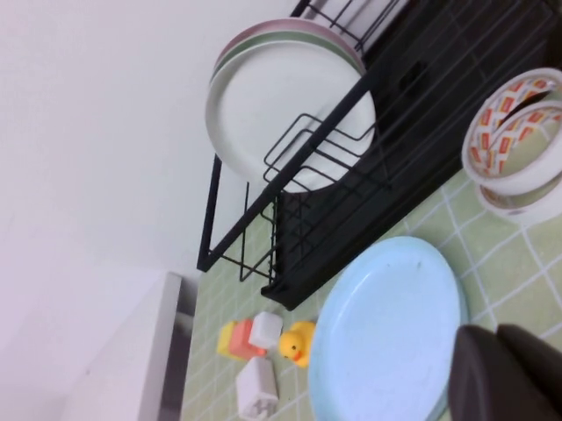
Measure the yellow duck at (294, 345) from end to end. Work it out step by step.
Real size ≈ 4.2 cm
Opposite edges: (292, 360), (299, 322)
Apparent size = √((299 − 292)² + (360 − 322)²) = 39 px
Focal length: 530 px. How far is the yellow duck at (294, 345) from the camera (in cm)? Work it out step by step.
Depth = focal length × real size ÷ apparent size = 530 × 4.2 ÷ 39 = 57.1 cm
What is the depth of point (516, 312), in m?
0.378
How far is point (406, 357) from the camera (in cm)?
45.0
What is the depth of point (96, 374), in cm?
119.4
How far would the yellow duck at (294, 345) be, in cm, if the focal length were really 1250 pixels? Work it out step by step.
Depth = focal length × real size ÷ apparent size = 1250 × 4.2 ÷ 39 = 134.6 cm
